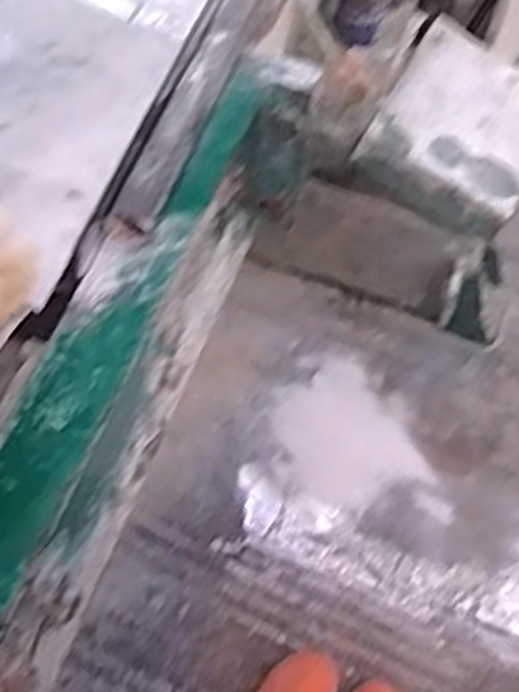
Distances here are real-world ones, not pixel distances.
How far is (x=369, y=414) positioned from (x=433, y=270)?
0.799 feet

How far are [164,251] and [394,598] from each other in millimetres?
780

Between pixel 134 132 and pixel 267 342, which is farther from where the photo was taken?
pixel 267 342

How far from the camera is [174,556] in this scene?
4.227ft

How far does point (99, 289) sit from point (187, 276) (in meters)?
0.191

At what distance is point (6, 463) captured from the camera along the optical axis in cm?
60.5

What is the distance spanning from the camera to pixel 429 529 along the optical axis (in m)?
1.337

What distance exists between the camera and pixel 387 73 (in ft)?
4.035

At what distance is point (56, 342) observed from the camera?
25.40 inches

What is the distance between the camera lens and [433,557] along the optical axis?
1321mm

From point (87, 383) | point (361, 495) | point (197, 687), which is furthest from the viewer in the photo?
point (361, 495)

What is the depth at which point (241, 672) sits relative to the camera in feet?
4.070

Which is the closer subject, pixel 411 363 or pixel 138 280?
pixel 138 280

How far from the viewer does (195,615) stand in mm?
1254

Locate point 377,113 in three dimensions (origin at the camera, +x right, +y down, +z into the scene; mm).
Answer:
(156, -307, 1183)

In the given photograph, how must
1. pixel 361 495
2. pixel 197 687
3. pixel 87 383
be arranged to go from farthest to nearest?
1. pixel 361 495
2. pixel 197 687
3. pixel 87 383

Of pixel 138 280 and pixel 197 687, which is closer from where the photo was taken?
pixel 138 280

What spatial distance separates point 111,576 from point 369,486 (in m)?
0.395

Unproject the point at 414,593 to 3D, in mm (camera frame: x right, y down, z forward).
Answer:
(214, 342, 1293)

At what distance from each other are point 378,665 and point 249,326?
534 mm

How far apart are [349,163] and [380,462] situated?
1.498 ft

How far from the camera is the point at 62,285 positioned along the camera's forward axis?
66.3 centimetres

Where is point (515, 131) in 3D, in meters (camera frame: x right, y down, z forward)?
(0.352, -0.294, 1.233)
